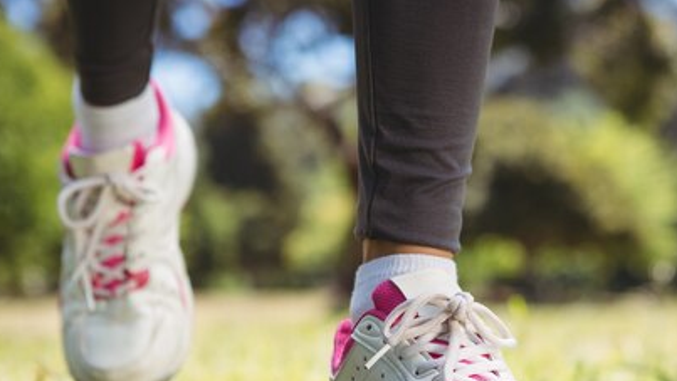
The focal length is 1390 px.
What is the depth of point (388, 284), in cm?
96.6
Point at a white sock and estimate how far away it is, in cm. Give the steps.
Position in the image: (387, 272)
Opposite edges: (351, 292), (451, 259)
Size in the image = √((451 - 351)² + (292 - 259)²) = 105 px
Actual size ≈ 7.4 cm
Depth = focal length · actual size / size in the image = 1390 · 7.4 / 105 = 98.0 cm
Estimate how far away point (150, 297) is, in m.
1.172
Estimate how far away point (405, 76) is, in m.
0.958
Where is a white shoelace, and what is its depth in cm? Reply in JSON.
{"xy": [459, 348], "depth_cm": 94.7}
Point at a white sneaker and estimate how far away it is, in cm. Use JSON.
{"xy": [126, 260], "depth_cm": 117.2}
